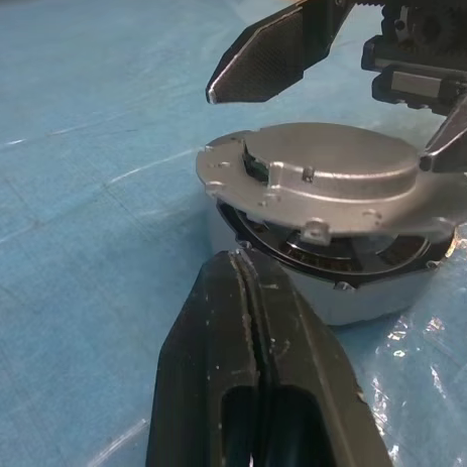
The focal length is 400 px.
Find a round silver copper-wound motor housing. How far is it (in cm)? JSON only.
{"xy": [309, 195], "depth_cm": 12.3}
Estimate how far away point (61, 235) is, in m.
0.181
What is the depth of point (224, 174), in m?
0.136
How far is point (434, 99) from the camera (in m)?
0.144
